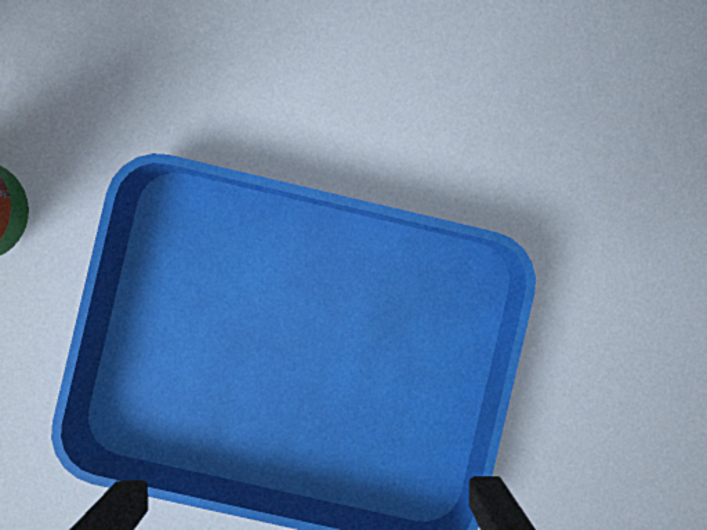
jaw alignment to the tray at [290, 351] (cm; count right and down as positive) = -2.5, -0.3
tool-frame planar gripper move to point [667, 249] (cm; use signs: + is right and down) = +23.3, -7.2
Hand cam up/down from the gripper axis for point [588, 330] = up
